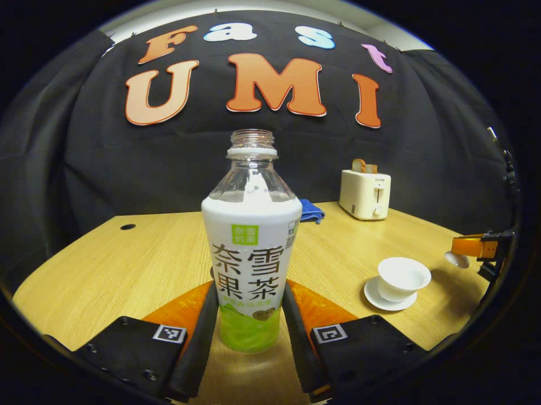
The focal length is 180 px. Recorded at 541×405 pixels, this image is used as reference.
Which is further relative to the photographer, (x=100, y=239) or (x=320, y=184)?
(x=320, y=184)

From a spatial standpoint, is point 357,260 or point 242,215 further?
point 357,260

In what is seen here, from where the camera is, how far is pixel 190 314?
8.2 cm

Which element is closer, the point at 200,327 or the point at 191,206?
the point at 200,327

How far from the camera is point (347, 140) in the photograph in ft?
2.360

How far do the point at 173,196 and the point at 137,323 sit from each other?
617 mm

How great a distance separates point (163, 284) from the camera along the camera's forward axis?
0.245 meters

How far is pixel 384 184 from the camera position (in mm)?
501

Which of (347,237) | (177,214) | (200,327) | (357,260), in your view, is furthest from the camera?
(177,214)

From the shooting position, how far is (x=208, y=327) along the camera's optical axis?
0.082 metres

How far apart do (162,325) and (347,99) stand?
0.948 meters

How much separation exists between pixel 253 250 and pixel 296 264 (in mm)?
276

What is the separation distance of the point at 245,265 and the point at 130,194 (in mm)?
675

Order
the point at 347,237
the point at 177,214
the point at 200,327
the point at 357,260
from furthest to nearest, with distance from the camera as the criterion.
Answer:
the point at 177,214 > the point at 347,237 > the point at 357,260 > the point at 200,327

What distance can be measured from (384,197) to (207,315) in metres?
0.610

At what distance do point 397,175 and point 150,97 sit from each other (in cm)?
116.1

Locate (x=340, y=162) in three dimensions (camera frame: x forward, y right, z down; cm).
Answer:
(74.5, 31.2, -19.9)

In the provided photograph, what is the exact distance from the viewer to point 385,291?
0.176 m

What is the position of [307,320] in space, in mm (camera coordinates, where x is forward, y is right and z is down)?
(83, 24, 78)

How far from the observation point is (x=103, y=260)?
0.269m

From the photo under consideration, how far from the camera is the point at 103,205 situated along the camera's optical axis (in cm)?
49.6

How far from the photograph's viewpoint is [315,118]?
0.651 m

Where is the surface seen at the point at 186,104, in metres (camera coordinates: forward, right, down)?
(0.497, -0.283, -0.399)
